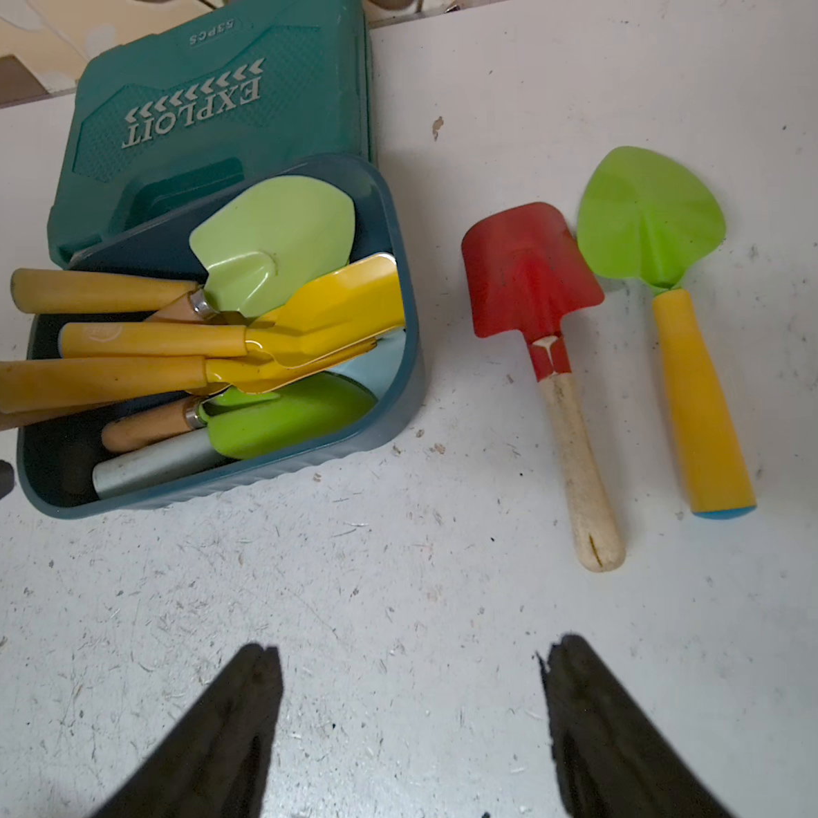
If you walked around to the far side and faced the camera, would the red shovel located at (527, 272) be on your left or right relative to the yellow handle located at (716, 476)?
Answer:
Right.
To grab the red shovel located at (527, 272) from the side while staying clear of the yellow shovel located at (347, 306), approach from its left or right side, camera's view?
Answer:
Right.
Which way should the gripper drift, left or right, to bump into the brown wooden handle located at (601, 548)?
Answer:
Right.
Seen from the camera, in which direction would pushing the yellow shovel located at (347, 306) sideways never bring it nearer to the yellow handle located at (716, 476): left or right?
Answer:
Left.
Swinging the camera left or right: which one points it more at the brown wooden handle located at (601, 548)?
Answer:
Right.
